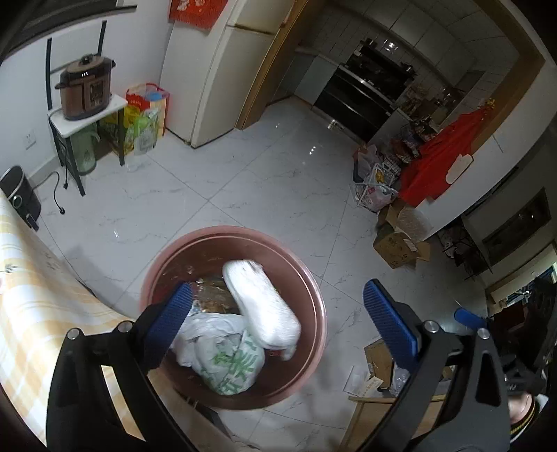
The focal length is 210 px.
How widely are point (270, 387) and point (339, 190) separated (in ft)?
5.66

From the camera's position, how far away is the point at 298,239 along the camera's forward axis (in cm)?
129.8

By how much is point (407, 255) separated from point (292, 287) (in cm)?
150.2

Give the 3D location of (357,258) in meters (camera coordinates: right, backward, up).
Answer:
(0.552, -1.434, -0.251)

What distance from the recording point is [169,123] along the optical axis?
4.087 ft

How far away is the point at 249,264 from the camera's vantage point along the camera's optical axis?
32.0 cm

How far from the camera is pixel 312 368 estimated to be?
0.823 feet

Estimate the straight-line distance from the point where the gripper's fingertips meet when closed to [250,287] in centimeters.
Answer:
17.4

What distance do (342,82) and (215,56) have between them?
6.659 feet

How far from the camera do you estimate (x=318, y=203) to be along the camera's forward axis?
1.56 metres

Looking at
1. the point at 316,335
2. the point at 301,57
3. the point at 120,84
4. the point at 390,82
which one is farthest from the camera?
the point at 390,82

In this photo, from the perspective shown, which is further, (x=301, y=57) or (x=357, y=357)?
(x=301, y=57)

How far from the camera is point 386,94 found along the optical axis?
2335mm

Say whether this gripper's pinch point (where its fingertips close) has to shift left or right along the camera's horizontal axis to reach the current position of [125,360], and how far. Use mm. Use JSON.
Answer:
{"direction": "left", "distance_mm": 50}

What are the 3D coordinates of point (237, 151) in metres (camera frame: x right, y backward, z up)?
(-0.300, -1.502, 0.532)

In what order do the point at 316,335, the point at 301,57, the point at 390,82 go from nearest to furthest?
the point at 316,335 → the point at 301,57 → the point at 390,82

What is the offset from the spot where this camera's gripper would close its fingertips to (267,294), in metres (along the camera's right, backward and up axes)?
(-0.015, -0.164, -0.067)

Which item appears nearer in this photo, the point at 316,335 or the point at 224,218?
the point at 316,335

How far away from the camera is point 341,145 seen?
238.5 cm

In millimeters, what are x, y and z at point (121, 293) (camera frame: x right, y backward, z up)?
(-672, -699, -302)

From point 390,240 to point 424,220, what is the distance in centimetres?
39.1

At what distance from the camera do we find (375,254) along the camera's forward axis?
155.9 centimetres

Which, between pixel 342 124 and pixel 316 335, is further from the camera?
pixel 342 124

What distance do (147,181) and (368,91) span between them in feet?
8.63

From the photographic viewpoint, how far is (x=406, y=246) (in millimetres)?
1436

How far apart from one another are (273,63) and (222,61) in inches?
20.47

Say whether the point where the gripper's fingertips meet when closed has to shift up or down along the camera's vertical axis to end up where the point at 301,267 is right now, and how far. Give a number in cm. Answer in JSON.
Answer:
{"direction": "down", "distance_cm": 3.1}
